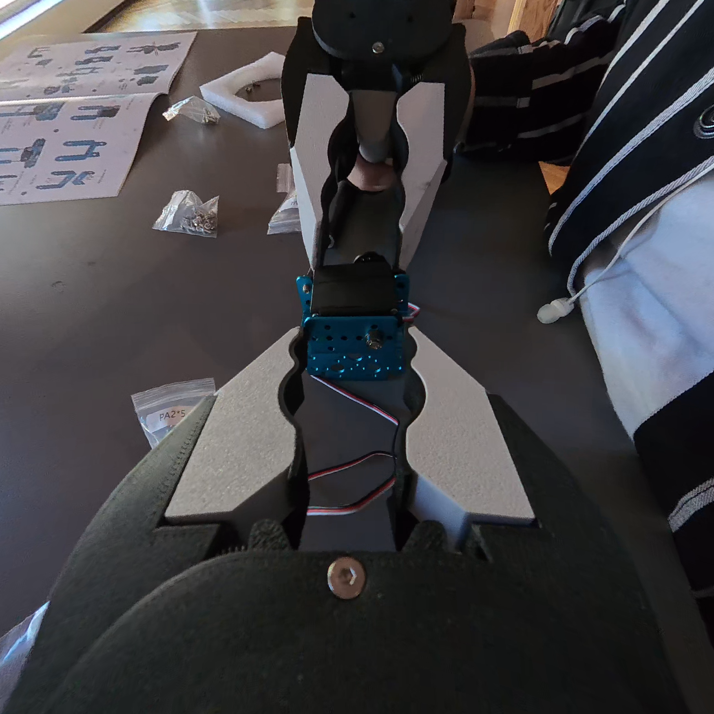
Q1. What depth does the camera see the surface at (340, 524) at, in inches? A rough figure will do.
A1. ~6 in

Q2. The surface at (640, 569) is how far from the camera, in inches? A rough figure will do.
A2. ~6 in

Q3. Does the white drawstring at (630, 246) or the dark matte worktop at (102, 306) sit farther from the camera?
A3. The dark matte worktop

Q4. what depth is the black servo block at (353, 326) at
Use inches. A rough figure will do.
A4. ~6 in

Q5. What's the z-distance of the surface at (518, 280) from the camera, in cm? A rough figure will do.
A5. ~23 cm

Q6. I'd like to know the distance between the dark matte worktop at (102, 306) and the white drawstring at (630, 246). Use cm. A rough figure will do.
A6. ~33 cm

